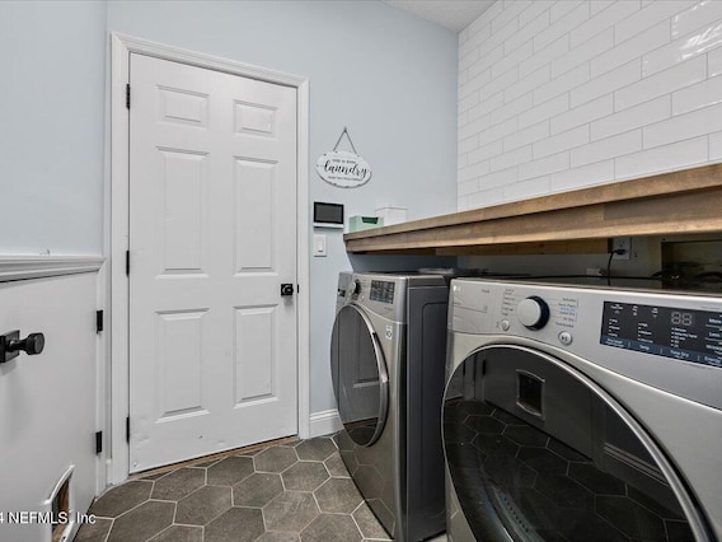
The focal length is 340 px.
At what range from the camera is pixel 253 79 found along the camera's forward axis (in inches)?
68.9

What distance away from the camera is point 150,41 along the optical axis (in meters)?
1.54

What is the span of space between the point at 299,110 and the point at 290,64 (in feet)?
0.79

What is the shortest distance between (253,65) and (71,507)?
195 centimetres

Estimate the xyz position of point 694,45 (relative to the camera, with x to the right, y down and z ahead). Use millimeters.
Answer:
(1174, -794, 1186)

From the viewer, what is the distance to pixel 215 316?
1.68m

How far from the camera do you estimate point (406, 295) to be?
113cm

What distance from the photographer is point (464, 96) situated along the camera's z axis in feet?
7.41

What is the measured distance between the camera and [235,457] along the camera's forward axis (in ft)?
5.46

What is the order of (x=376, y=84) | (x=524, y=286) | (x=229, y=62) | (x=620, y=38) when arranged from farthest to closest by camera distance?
1. (x=376, y=84)
2. (x=229, y=62)
3. (x=620, y=38)
4. (x=524, y=286)

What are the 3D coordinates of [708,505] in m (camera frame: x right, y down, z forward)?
(0.47, 0.32, 0.46)

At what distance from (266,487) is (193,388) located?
571 millimetres

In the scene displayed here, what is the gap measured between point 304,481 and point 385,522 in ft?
1.43

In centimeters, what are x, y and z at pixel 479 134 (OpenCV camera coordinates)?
(76, -87, 215)

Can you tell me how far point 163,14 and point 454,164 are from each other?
1774 mm

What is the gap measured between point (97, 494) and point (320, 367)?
105cm

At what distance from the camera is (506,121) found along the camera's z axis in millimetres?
1966

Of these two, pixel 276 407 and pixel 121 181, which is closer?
pixel 121 181

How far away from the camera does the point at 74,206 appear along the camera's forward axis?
3.86ft

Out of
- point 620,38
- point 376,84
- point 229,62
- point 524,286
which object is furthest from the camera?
point 376,84

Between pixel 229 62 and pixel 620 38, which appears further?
pixel 229 62

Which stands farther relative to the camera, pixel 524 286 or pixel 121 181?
pixel 121 181

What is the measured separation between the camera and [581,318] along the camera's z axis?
62 centimetres
